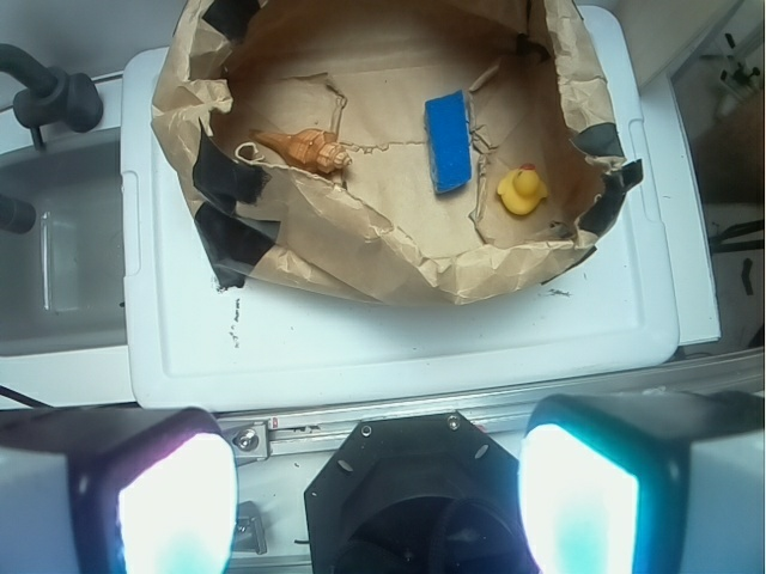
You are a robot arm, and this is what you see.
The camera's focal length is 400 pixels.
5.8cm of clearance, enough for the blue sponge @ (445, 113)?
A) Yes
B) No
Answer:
A)
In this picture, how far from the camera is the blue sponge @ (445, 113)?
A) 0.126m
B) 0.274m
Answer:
B)
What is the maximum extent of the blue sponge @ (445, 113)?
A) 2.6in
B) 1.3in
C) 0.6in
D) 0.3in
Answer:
A)
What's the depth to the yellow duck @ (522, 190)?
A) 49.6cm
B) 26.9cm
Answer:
B)
